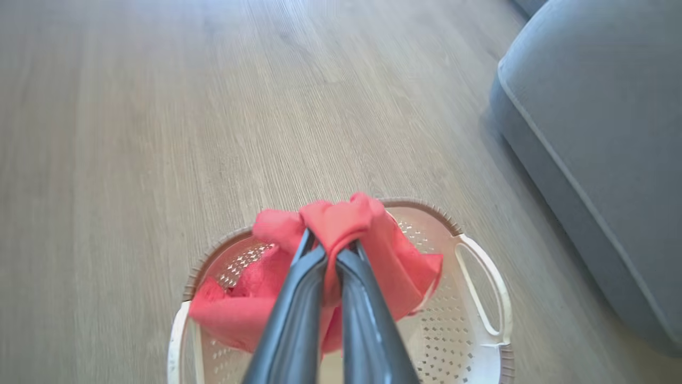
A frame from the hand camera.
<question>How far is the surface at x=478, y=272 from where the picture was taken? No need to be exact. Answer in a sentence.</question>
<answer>Measured from the camera, the surface at x=478, y=272 is 11 inches away.</answer>
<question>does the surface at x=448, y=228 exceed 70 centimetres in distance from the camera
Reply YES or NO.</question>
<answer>NO</answer>
